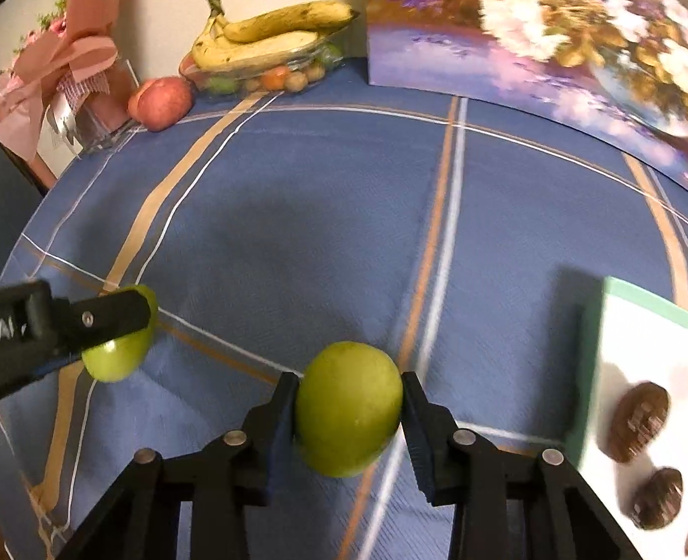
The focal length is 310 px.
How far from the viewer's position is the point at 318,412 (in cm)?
8.9

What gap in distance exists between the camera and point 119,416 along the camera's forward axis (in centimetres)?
14.0

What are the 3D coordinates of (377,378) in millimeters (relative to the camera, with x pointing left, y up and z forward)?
(-11, -32, 95)

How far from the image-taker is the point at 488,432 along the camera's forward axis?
11.8 cm

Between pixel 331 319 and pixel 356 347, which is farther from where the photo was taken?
pixel 331 319

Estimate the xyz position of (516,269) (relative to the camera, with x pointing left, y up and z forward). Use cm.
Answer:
(-9.7, 0.7, 15.4)

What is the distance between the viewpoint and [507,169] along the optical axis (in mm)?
192

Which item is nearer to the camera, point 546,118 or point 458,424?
point 458,424

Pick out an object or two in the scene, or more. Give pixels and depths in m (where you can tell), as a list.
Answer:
- flower painting (571,45)
- pink bouquet (63,70)
- red apple (163,102): 0.281 m

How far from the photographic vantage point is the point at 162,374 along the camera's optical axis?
151 mm

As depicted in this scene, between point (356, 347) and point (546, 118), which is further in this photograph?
point (546, 118)

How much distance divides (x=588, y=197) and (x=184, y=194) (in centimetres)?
32.3

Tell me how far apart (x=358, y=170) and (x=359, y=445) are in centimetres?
17.6

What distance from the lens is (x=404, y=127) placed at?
0.23m

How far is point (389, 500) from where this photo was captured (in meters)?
0.11

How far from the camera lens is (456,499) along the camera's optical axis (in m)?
0.06

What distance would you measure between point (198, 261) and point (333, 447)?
15.2 cm
